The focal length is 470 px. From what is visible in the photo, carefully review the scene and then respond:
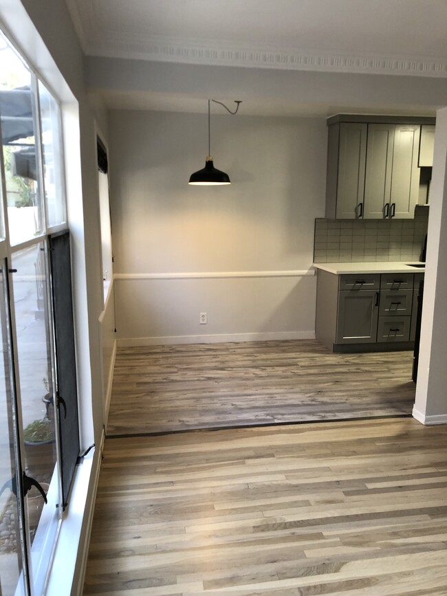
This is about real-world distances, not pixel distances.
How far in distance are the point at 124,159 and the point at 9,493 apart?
13.6 ft

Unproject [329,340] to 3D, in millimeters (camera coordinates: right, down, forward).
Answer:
(1162, 470, 5172)

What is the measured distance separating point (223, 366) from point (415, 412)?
1822mm

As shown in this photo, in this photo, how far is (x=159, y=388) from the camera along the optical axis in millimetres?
4066

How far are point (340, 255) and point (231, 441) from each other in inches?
120

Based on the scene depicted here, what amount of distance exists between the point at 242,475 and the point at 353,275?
276 cm

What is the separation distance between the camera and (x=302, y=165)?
207 inches

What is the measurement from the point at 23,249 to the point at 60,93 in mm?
1010

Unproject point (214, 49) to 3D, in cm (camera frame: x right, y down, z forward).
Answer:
(-5, -145, 274)

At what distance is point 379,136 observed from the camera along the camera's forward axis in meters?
4.98

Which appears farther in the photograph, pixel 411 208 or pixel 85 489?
pixel 411 208

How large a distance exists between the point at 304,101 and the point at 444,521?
250 centimetres

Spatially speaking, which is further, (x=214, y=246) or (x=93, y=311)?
(x=214, y=246)

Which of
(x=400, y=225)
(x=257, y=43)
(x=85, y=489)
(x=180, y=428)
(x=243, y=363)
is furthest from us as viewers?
(x=400, y=225)

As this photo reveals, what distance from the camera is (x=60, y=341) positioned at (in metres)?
2.20

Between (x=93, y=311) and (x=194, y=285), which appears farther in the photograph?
(x=194, y=285)

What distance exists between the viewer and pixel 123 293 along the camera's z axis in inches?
201

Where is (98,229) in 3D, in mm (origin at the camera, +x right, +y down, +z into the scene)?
(-849, -468, 3193)

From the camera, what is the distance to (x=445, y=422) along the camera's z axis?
11.4 ft

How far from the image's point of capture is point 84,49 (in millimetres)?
2625

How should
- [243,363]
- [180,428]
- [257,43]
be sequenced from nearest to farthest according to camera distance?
[257,43] < [180,428] < [243,363]

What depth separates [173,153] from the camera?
4.97 metres

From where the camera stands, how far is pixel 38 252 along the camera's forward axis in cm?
178
